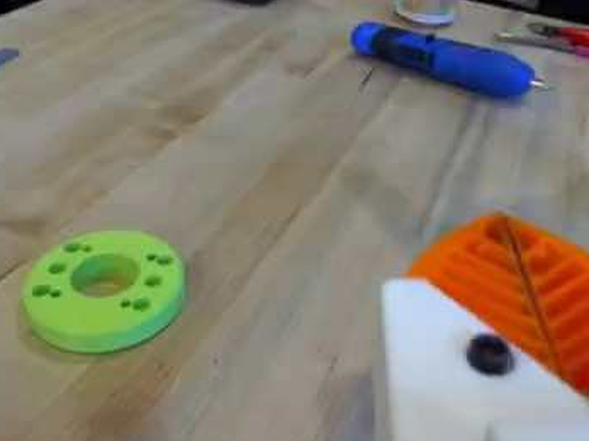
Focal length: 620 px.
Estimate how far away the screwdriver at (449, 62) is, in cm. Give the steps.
True size ≈ 4.4 cm
Edge pixels: (443, 81), (456, 41)
Apparent size = √((456 − 443)² + (81 − 41)²) = 42 px
Depth = focal length × true size / apparent size = 620 × 4.4 / 42 = 65.0 cm
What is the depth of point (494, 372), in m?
0.108
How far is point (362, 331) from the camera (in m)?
0.375
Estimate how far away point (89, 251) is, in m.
0.378
